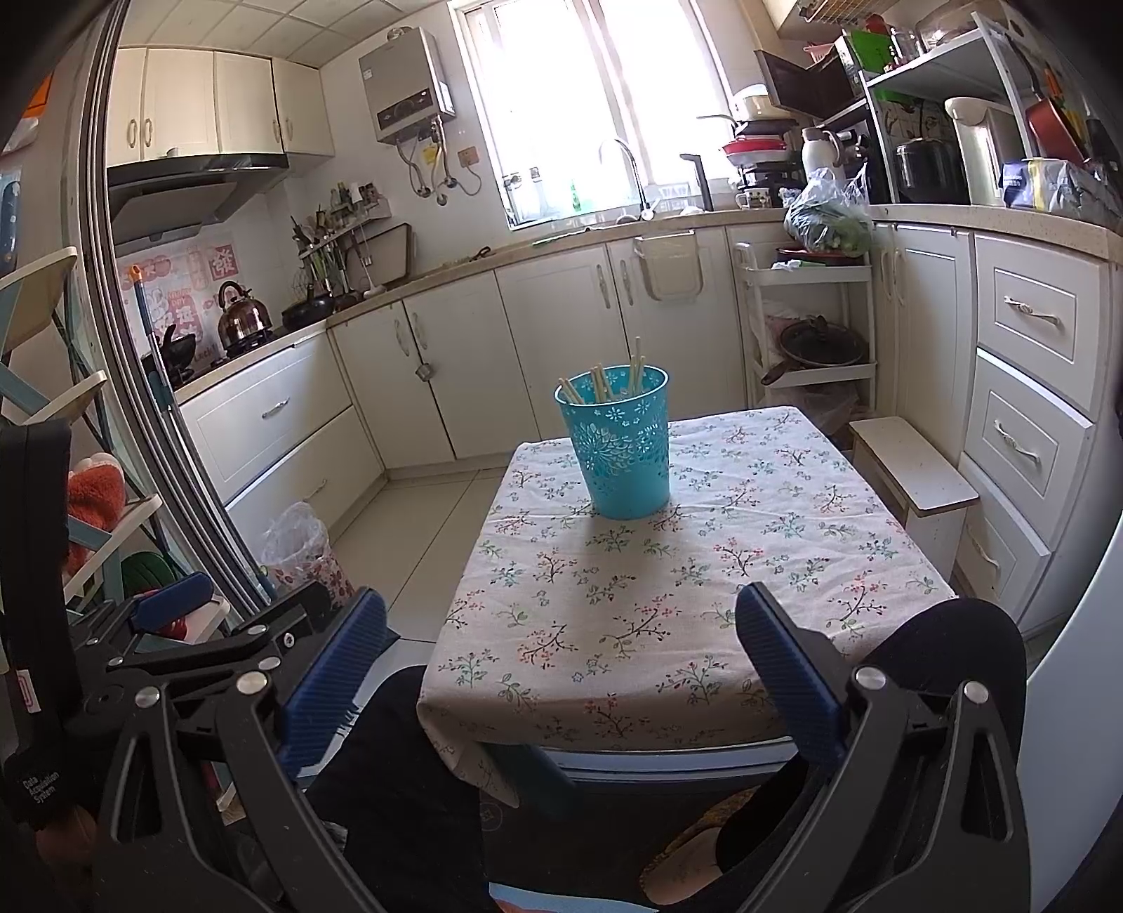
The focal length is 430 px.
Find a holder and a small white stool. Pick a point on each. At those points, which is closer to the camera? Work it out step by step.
Holder: at (622, 442), depth ≈ 46.4 cm
Small white stool: at (912, 470), depth ≈ 66.5 cm
Compare the depths: 46.4 < 66.5
Closer: holder
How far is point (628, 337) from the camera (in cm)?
131.6
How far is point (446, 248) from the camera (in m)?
1.75
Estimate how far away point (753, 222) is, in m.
1.04
